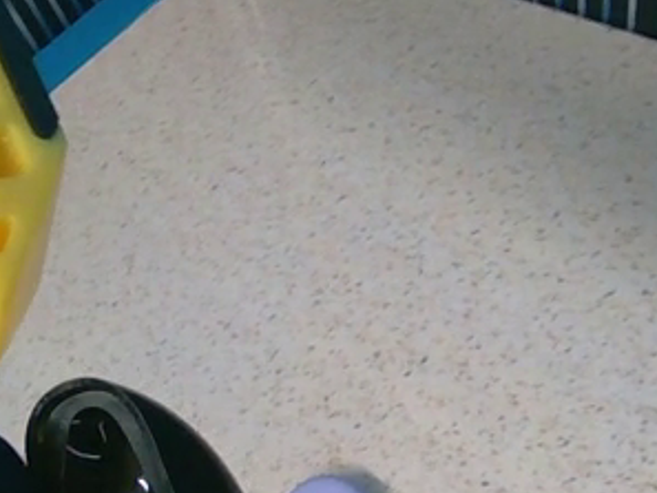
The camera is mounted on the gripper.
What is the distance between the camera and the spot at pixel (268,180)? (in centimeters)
about 60.2 centimeters
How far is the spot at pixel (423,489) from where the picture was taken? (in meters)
about 0.433 meters
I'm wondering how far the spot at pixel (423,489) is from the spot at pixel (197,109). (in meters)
about 0.359 meters
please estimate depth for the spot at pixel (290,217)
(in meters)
about 0.574 meters
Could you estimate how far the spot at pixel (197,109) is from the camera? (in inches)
about 26.4 inches
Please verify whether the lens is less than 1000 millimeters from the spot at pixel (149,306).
yes
